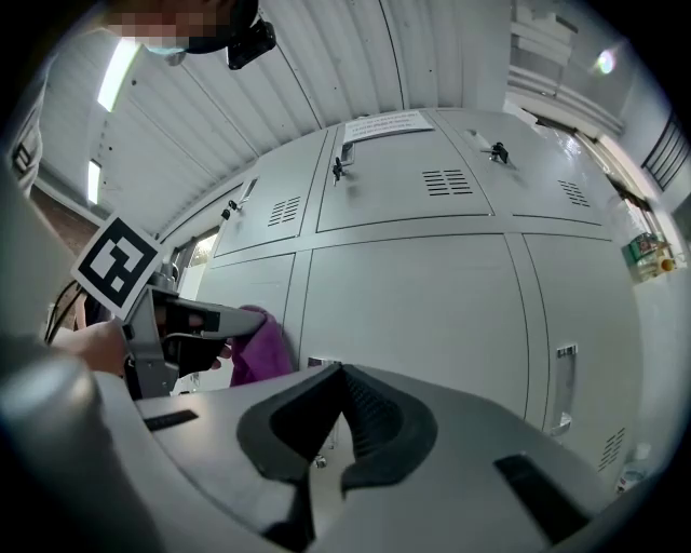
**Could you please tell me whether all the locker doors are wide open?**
No, they're not.

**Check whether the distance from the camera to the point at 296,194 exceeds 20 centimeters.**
Yep

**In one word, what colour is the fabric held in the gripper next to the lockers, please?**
Purple

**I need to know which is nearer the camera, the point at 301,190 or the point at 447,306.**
point at 447,306

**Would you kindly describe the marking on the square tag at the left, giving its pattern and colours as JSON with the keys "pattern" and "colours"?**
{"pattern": "blocky square fiducial marker", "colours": ["black", "white"]}

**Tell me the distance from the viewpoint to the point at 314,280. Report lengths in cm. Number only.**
21.5

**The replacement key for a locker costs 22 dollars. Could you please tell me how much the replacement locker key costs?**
22 dollars

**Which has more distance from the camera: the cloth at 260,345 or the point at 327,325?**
point at 327,325

